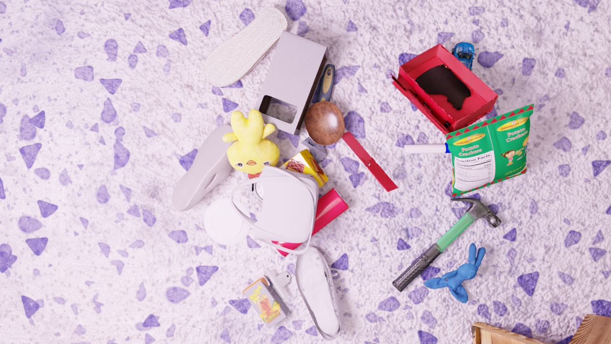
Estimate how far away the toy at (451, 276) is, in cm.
113.4
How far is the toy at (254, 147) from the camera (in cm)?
110.1
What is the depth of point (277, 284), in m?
1.185
